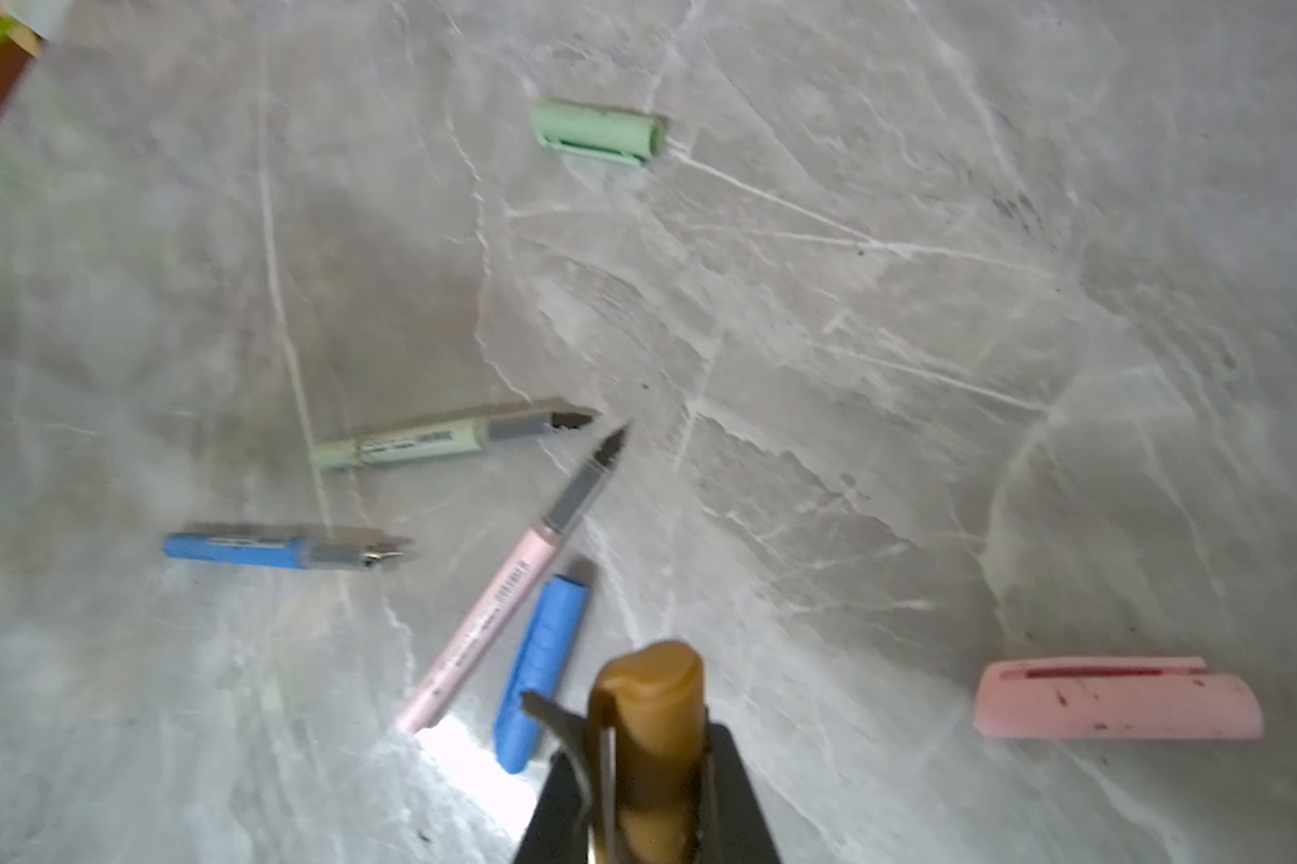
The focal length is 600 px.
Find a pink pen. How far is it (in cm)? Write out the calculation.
Pixel: (524, 566)
Opposite edges: (406, 732), (625, 425)
Span in the image = √((625 - 406)² + (732 - 425)²) = 377 px
True span ≈ 12.6 cm
Depth = focal length × true span / span in the image = 600 × 12.6 / 377 = 20.1 cm
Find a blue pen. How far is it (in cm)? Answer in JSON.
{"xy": [548, 637], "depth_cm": 19.4}
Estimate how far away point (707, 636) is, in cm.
19.0
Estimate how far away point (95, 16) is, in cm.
41.1
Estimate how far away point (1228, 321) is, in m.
0.17
